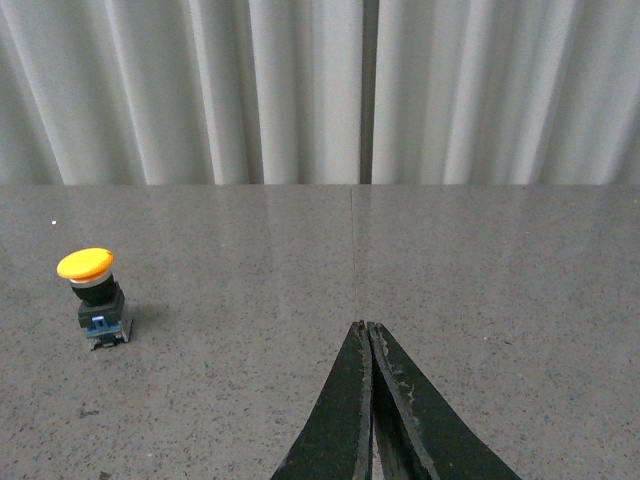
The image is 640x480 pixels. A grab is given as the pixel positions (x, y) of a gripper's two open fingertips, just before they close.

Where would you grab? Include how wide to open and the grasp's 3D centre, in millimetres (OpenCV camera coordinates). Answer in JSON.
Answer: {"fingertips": [[53, 306], [135, 279]], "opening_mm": 61, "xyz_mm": [-179, 38, 317]}

